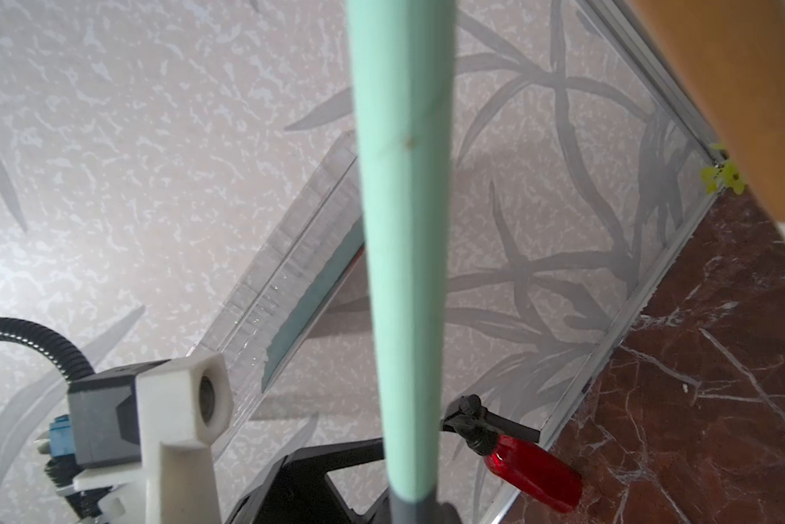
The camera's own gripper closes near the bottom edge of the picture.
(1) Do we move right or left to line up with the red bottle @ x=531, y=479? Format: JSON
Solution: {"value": "right"}
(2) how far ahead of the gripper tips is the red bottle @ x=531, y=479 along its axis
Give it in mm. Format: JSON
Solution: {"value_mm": 213}
